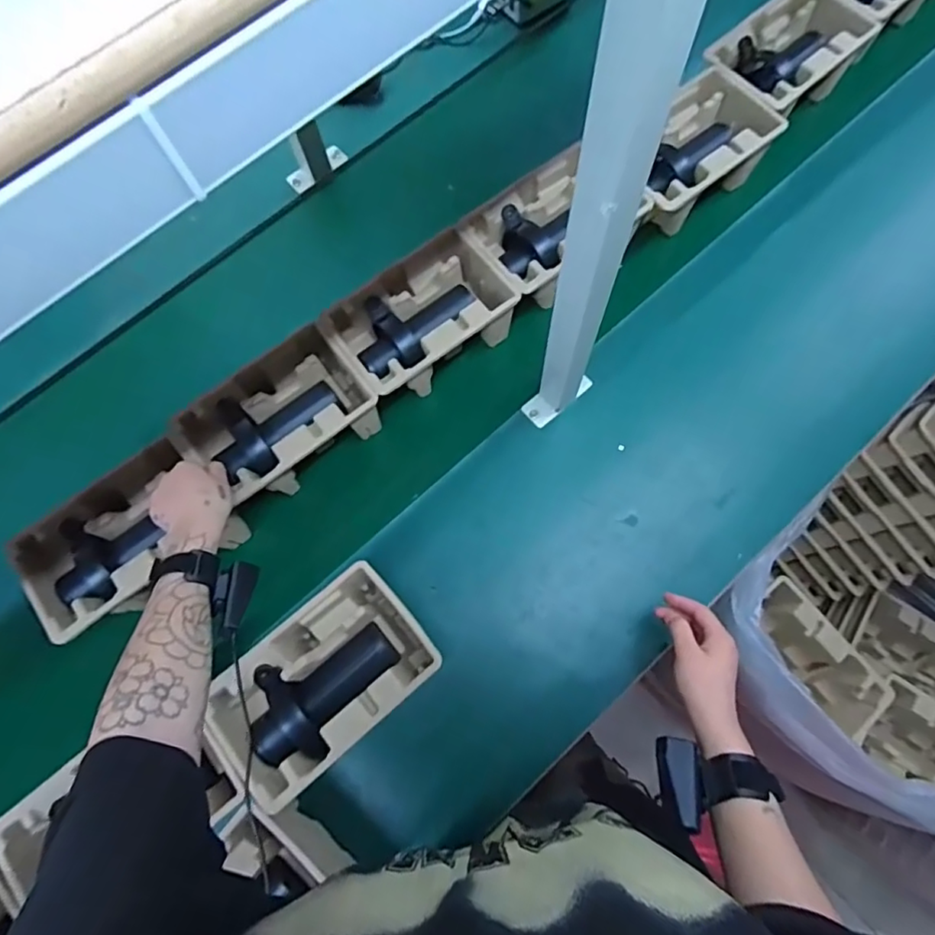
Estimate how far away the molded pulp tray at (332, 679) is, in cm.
62.1
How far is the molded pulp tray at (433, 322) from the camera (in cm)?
74.9
